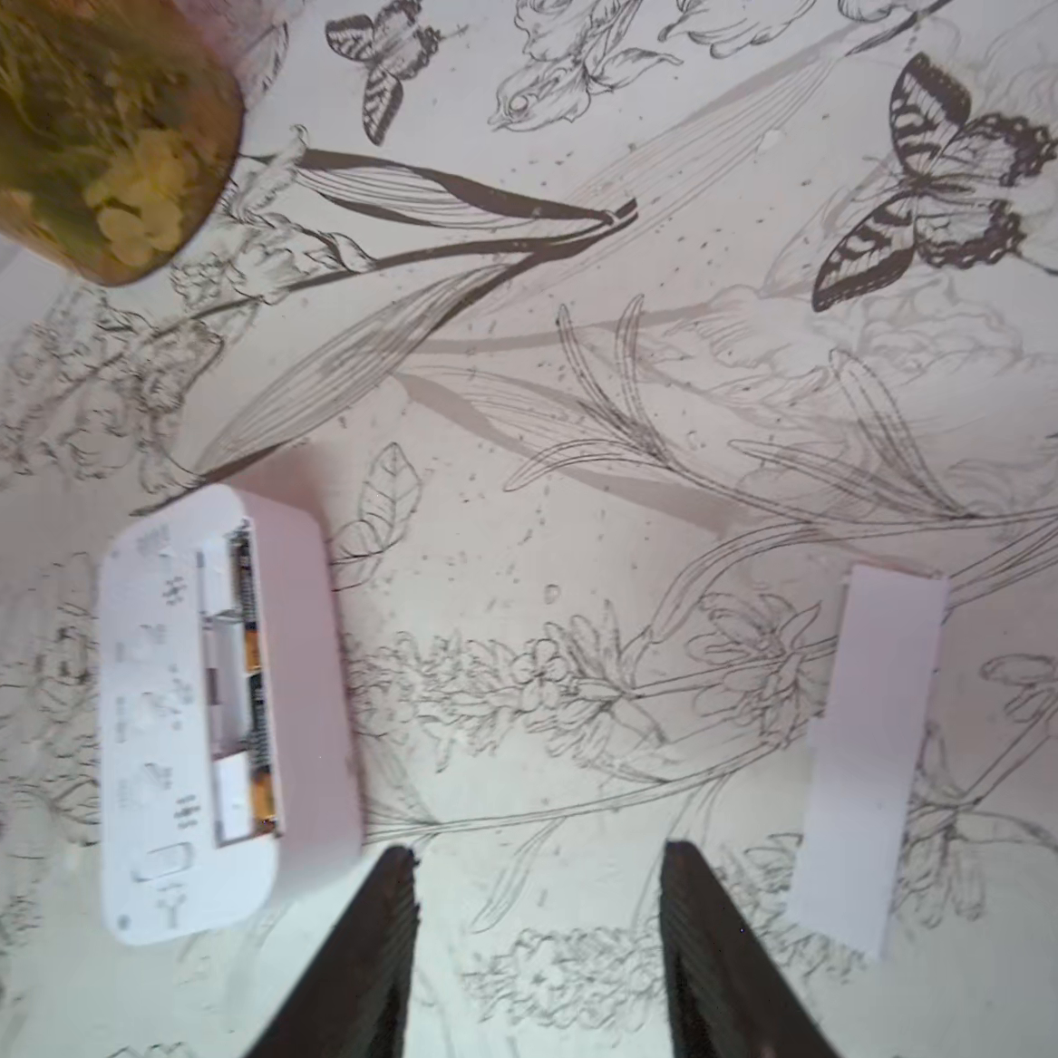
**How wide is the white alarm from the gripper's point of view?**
approximately 8.6 centimetres

